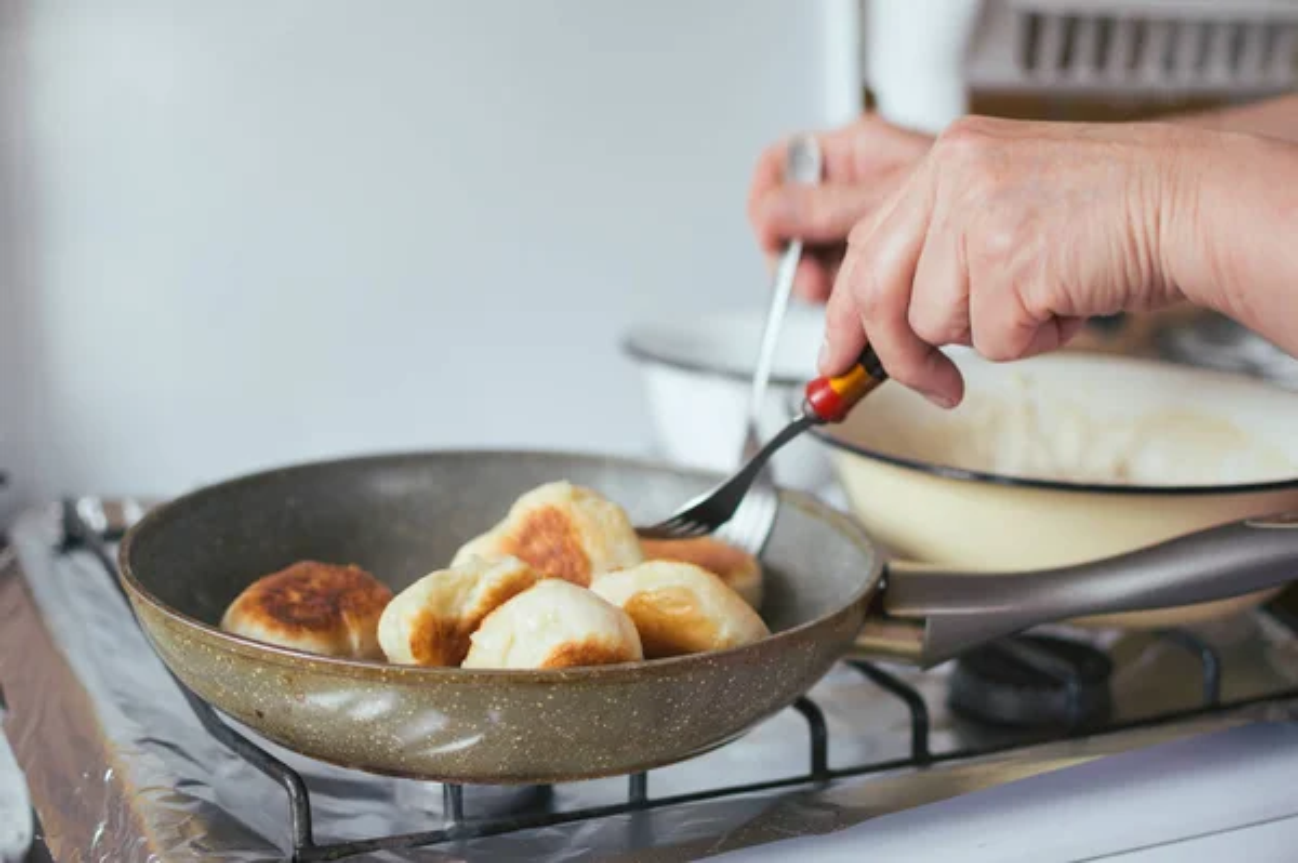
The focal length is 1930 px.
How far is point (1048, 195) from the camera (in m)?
0.703
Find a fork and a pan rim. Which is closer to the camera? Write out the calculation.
Fork: at (762, 485), depth ≈ 82.4 cm
Pan rim: at (481, 675), depth ≈ 62.0 cm
Depths: 62.0 < 82.4
Answer: pan rim
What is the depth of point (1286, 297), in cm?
67.4
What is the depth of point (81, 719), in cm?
75.0
